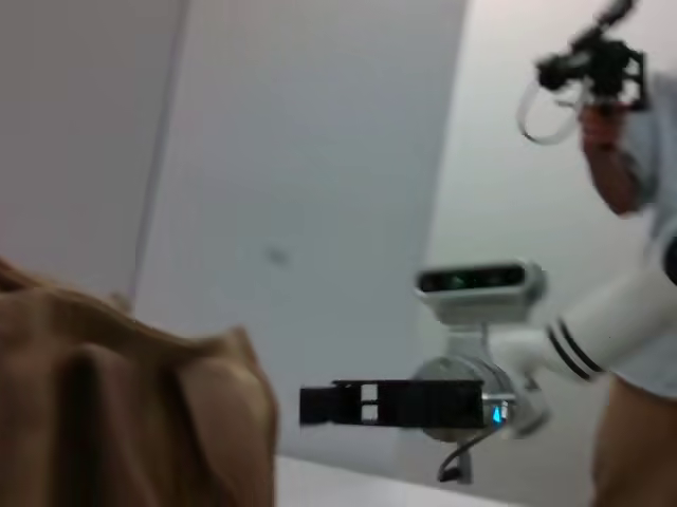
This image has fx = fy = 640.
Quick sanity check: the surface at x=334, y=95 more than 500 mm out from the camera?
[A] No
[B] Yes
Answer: [B] Yes
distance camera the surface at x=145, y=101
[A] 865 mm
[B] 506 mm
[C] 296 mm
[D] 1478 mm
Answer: [A] 865 mm
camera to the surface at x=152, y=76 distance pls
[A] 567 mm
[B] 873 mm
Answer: [B] 873 mm
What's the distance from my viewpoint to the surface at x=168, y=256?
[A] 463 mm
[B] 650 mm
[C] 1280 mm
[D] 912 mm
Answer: [D] 912 mm
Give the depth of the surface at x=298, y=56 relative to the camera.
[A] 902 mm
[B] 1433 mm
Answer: [A] 902 mm
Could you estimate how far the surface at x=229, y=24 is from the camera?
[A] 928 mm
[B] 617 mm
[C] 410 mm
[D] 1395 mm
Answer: [A] 928 mm
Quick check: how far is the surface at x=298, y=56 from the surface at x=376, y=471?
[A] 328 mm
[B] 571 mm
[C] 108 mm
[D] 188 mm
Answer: [B] 571 mm
